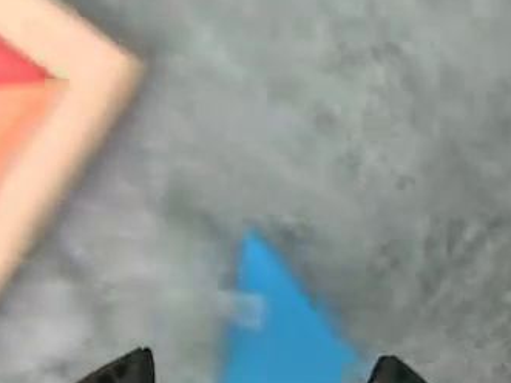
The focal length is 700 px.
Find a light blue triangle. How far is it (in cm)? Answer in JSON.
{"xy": [274, 342], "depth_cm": 14.5}
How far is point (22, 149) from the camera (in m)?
0.118
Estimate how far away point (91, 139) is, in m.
0.118
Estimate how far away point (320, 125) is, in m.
0.130
